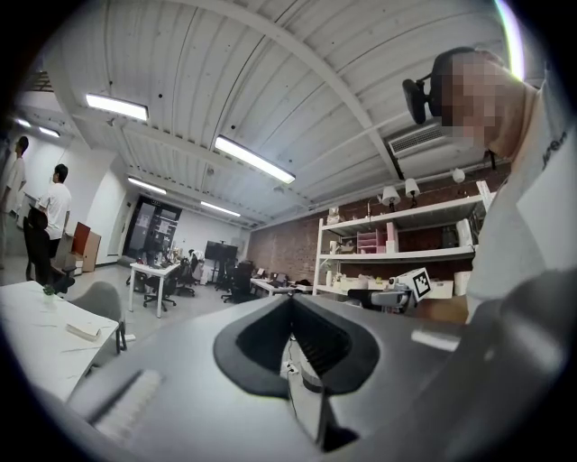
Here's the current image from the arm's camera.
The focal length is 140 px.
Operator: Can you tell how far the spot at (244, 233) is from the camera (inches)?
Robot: 213.0 inches.
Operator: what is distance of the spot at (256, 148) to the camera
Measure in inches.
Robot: 77.3 inches.
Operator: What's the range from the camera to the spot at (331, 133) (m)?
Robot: 1.544 meters.
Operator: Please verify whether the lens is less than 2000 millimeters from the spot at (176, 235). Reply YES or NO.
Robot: NO.
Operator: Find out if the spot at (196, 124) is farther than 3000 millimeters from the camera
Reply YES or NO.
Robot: NO.
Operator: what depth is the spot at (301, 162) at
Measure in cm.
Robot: 218.6 centimeters.
